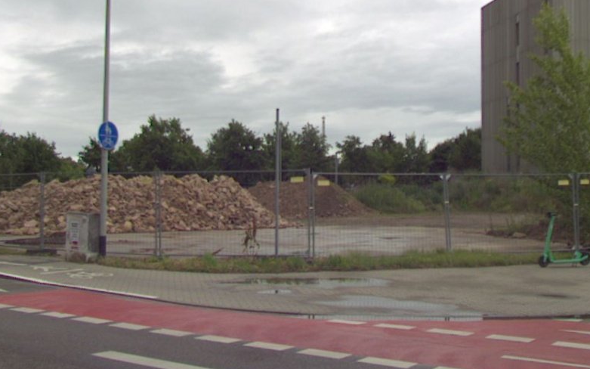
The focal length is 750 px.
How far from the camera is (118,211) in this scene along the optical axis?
97.9 feet

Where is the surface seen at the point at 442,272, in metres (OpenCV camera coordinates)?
(2.94, 1.72, 15.27)

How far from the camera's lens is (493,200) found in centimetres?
5678

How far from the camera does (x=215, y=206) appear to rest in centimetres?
3277

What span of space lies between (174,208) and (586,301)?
22060mm

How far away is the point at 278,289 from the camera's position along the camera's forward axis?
12.7m

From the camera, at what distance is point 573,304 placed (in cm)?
1106

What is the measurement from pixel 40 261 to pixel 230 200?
17.1 meters

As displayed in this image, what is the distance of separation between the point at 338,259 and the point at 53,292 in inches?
239

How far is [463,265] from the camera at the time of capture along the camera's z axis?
1639 cm

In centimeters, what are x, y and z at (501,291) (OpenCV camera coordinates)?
(339, 170, 1252)

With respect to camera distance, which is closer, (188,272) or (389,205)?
(188,272)

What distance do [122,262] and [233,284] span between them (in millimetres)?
3597

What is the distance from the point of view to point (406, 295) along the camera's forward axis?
11.9 meters

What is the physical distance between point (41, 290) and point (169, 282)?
2.22 m

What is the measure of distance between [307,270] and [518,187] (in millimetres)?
43239

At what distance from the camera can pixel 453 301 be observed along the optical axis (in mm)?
11301

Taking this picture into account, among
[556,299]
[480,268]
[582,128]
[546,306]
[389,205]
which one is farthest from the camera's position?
[389,205]

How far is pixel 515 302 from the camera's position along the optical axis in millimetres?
11408

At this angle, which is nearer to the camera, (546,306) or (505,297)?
(546,306)

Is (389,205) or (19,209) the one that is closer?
(19,209)

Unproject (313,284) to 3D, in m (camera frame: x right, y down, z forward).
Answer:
(0.30, 1.72, 13.37)

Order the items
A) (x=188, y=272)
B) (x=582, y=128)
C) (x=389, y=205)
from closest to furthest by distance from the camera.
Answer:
(x=188, y=272) < (x=582, y=128) < (x=389, y=205)
